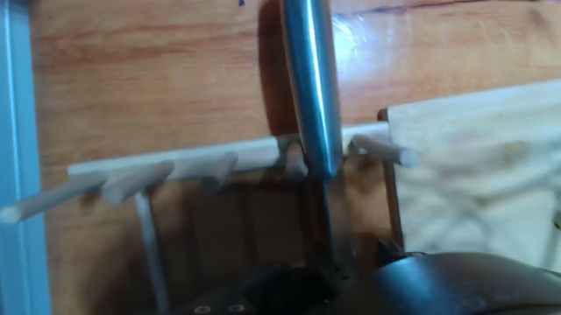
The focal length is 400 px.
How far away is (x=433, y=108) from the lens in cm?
26.0

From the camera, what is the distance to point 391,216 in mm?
286

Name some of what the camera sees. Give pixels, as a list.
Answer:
- handle (312, 87)

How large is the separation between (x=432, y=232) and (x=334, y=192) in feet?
0.238

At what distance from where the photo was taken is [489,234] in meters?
0.276

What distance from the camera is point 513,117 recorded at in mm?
263

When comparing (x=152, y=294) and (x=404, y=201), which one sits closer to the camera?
(x=404, y=201)

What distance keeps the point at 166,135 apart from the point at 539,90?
0.252 meters

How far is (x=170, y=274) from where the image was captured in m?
0.290

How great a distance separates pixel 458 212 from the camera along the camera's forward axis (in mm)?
272

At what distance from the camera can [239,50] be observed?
0.269 metres

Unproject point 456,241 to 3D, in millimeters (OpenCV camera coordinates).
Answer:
(118, 57, 276)

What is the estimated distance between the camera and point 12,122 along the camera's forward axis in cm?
27.1

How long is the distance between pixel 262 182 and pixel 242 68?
8.0 cm

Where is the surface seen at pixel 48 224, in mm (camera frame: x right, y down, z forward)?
(-168, 46, 282)

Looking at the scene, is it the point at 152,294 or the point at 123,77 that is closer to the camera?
the point at 123,77

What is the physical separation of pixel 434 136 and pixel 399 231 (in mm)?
71
